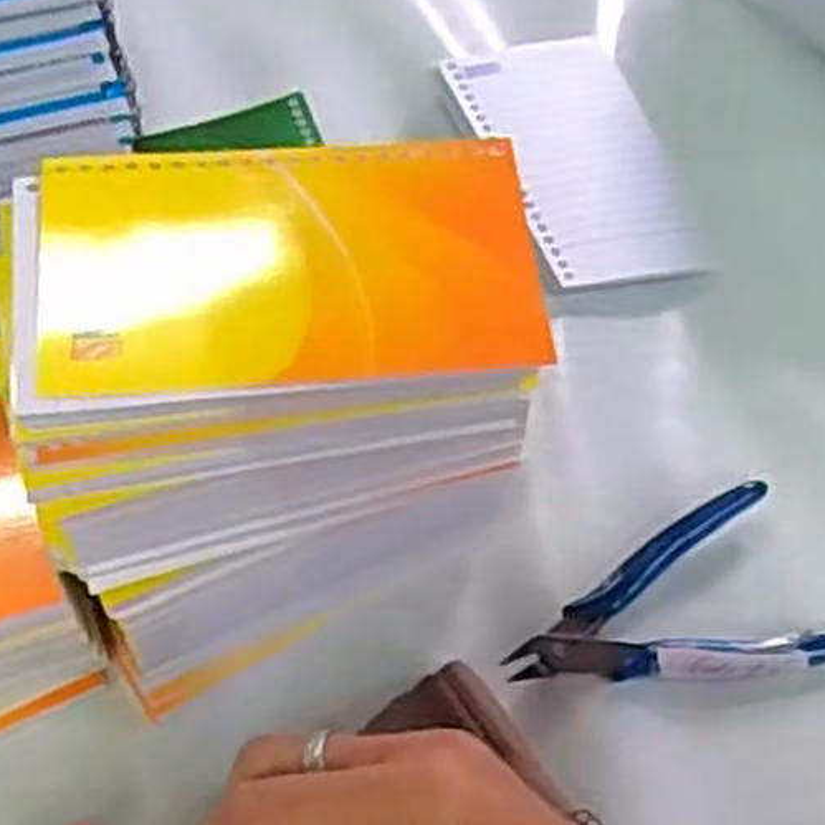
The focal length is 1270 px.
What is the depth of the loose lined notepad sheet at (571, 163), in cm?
53.2
